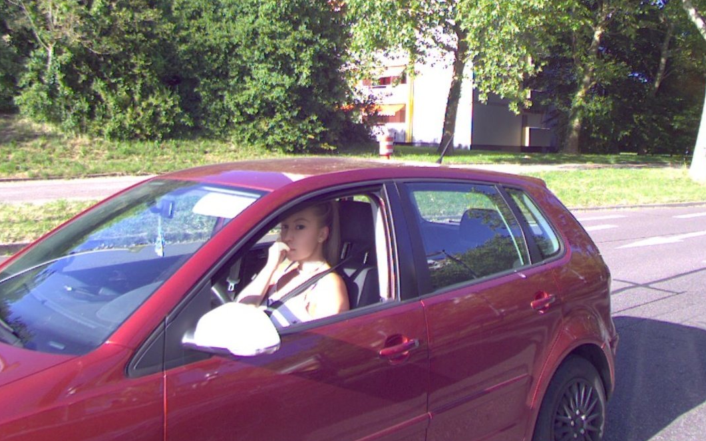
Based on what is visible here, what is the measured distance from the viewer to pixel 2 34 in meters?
18.8

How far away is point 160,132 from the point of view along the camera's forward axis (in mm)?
20030

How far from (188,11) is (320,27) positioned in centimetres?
525

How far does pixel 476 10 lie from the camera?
2097cm

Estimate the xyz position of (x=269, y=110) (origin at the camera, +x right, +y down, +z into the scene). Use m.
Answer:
(-2.85, -3.60, 22.14)

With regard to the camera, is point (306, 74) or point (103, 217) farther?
point (306, 74)

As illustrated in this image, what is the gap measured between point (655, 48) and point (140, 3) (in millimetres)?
34341

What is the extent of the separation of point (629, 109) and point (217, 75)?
27457 millimetres

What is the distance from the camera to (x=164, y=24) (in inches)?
800

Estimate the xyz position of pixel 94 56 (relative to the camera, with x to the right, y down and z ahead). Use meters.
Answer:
(-7.98, -4.82, 19.63)

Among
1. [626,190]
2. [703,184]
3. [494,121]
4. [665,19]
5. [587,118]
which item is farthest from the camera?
[494,121]

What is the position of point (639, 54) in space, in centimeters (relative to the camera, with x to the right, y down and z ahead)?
(1746, -974, 4013)

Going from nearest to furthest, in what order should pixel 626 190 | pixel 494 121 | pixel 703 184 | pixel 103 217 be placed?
1. pixel 103 217
2. pixel 626 190
3. pixel 703 184
4. pixel 494 121

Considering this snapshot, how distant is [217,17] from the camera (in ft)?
72.8

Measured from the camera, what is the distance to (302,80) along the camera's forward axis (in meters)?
22.4

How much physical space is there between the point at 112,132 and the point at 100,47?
2.43m

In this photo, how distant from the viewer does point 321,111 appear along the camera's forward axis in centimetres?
2347

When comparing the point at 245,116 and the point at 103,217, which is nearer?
the point at 103,217

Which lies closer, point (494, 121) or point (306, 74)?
point (306, 74)

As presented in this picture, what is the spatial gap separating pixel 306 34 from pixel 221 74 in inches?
127

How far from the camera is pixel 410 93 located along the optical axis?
47.6 metres

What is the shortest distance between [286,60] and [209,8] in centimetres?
314

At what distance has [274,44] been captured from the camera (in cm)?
2216
